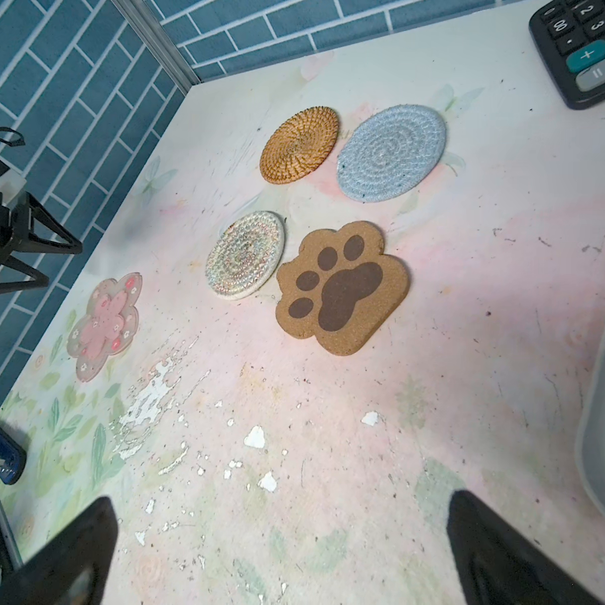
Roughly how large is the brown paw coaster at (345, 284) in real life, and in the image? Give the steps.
Real size: about 11.5 cm
Opposite edges: (295, 337), (382, 235)
Size in the image = sqrt((382 - 295)^2 + (337 - 235)^2) = 134 px
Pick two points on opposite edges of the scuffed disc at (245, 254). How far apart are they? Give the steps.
Real size: about 10.6 cm
Opposite edges: (212, 289), (280, 220)
Size in the image = sqrt((280 - 212)^2 + (289 - 220)^2) = 97 px
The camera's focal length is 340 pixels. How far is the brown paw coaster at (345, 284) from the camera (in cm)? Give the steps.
Depth = focal length * real size / size in the image = 340 * 11.5 / 134 = 29.2 cm
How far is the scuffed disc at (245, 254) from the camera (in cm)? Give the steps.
Depth = focal length * real size / size in the image = 340 * 10.6 / 97 = 37.2 cm
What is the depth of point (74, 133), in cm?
60.1
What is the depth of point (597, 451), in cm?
18.1
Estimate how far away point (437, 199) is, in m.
0.293
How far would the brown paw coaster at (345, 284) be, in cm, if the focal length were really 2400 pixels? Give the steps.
Depth = focal length * real size / size in the image = 2400 * 11.5 / 134 = 206.0 cm
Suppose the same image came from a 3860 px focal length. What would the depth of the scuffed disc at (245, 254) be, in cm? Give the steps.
Depth = focal length * real size / size in the image = 3860 * 10.6 / 97 = 421.8 cm
